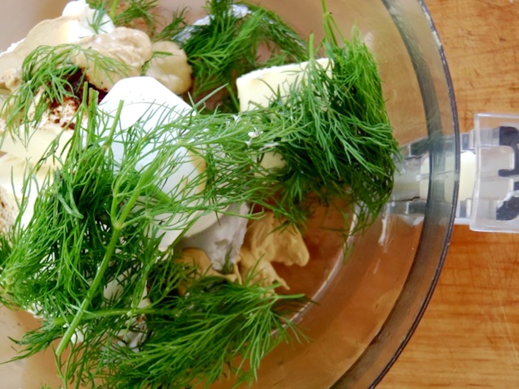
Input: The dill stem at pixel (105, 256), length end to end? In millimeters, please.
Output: 86
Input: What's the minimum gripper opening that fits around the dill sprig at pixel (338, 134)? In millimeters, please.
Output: 44
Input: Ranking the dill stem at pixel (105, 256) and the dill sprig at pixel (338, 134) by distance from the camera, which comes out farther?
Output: dill sprig
